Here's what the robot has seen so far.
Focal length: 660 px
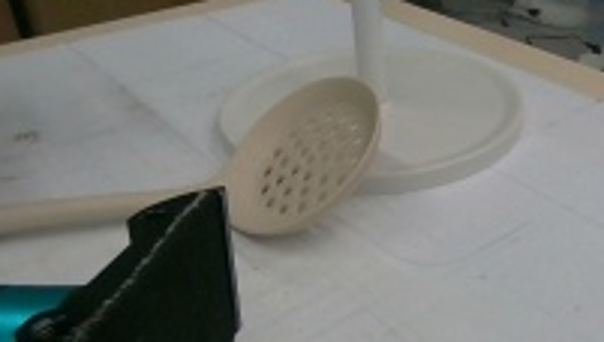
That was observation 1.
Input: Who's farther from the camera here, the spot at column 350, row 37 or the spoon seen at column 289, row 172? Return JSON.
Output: {"answer": "spot at column 350, row 37"}
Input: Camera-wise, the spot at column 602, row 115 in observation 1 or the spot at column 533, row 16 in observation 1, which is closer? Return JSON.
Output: {"answer": "spot at column 602, row 115 in observation 1"}
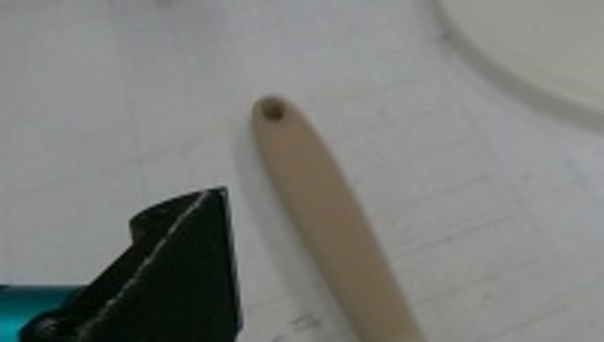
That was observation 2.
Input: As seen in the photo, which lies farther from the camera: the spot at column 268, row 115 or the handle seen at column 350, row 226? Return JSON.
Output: {"answer": "spot at column 268, row 115"}
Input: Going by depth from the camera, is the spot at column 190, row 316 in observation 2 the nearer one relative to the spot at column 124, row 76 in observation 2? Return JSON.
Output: {"answer": true}
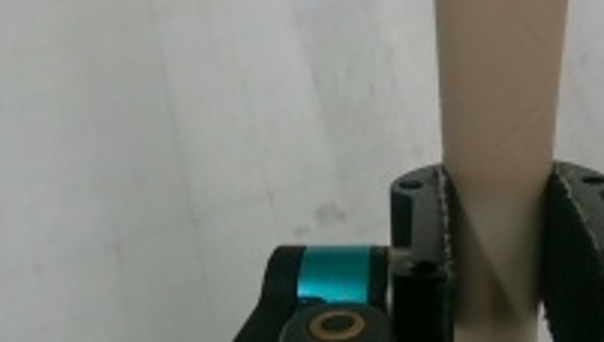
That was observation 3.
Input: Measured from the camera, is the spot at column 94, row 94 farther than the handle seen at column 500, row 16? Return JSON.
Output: {"answer": true}
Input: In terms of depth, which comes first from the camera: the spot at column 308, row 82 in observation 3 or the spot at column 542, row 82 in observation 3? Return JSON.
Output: {"answer": "spot at column 542, row 82 in observation 3"}
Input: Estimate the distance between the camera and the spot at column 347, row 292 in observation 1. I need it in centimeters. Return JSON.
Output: {"answer_cm": 30.5}
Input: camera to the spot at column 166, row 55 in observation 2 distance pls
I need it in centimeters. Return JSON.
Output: {"answer_cm": 30.6}
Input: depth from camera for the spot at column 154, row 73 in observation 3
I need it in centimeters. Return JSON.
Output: {"answer_cm": 23.4}
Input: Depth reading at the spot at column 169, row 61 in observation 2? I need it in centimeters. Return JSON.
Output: {"answer_cm": 30.4}
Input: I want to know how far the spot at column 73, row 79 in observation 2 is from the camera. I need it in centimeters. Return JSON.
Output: {"answer_cm": 30.5}
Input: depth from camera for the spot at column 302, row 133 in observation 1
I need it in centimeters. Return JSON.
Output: {"answer_cm": 38.3}
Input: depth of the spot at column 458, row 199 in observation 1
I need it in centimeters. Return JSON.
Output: {"answer_cm": 36.1}
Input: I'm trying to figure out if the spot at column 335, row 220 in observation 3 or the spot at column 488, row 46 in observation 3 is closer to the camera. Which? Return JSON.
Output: {"answer": "spot at column 488, row 46 in observation 3"}
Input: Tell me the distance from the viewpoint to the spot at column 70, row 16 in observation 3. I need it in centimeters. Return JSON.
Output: {"answer_cm": 25.1}
